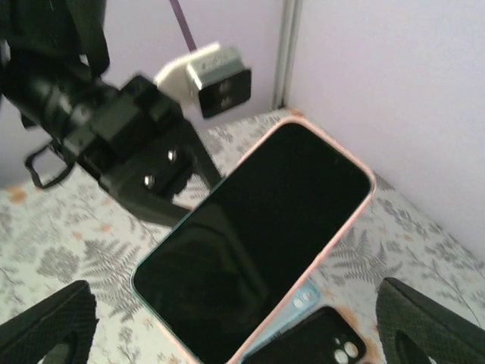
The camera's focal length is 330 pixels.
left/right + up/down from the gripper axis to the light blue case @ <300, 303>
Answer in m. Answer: right by 0.08 meters / down by 0.27 meters
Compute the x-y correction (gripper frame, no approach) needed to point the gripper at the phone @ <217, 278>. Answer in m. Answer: left by 0.01 meters / down by 0.05 meters
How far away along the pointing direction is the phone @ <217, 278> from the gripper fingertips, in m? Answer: 0.07 meters
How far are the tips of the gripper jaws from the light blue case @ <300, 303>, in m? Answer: 0.38 meters
